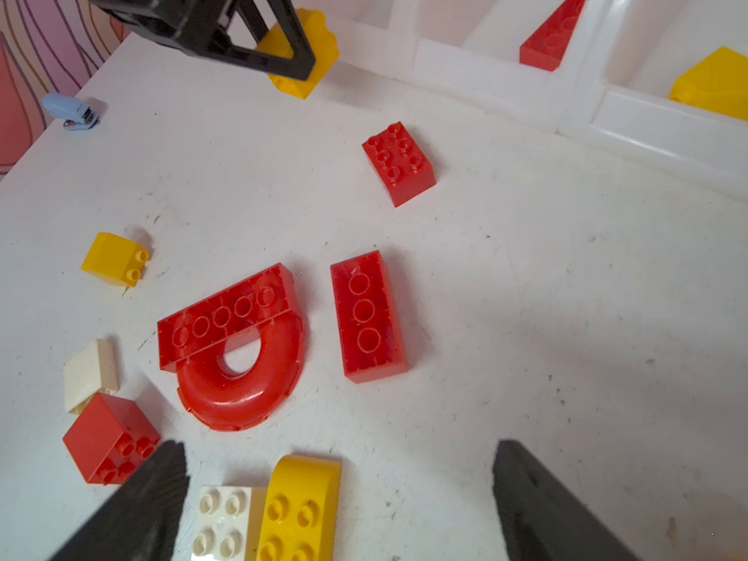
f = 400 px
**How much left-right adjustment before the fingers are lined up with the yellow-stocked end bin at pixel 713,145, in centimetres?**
Right by 17.3 centimetres

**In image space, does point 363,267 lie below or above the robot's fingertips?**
Above

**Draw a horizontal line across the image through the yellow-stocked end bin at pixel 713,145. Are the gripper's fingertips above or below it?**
Below

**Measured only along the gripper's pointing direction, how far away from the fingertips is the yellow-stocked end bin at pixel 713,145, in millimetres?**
122 millimetres

